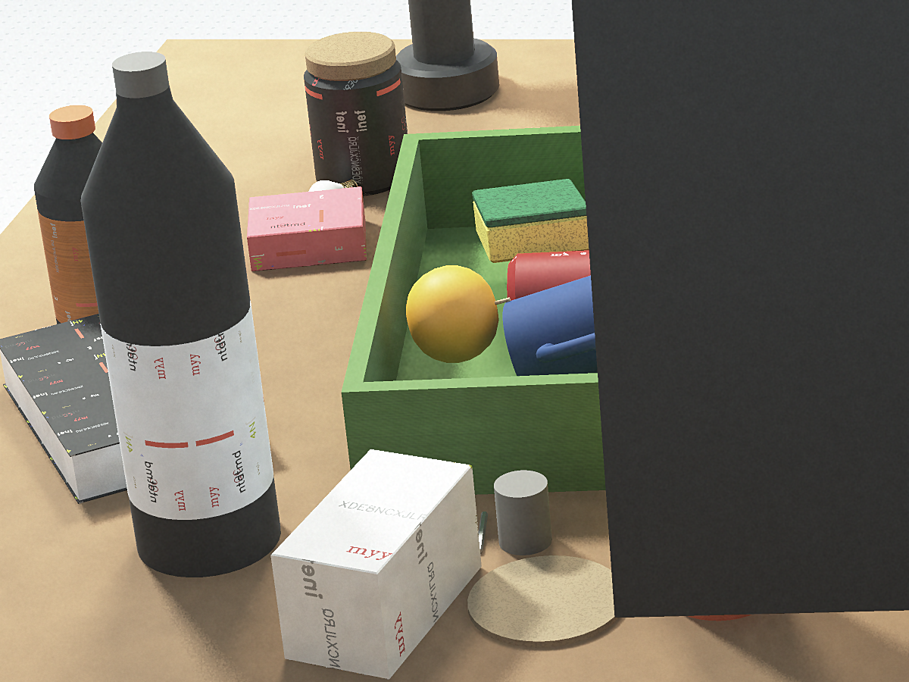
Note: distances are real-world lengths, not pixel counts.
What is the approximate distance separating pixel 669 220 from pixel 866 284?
3.89 inches

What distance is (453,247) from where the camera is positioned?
2.00 meters

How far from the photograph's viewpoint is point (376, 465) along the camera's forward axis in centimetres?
158.0

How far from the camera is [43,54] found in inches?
169.25

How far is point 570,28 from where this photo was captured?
4.20 m

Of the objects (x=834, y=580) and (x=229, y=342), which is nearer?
(x=834, y=580)

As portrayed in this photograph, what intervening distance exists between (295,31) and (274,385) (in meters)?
2.52

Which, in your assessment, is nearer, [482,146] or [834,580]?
[834,580]

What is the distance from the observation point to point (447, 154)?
78.72 inches

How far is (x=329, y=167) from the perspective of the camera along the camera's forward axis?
209.1 cm

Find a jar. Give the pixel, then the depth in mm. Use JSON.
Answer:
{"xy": [355, 109], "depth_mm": 2061}

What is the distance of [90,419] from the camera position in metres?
1.74

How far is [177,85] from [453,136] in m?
0.43

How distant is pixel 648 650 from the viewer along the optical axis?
4.956 ft

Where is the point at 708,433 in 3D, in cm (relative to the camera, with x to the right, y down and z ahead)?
(12.4, 4.5, 133.5)

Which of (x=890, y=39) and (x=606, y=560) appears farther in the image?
(x=606, y=560)

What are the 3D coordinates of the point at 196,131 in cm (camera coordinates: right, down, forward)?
(-14.6, -11.8, 154.1)

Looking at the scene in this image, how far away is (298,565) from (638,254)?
0.31 metres
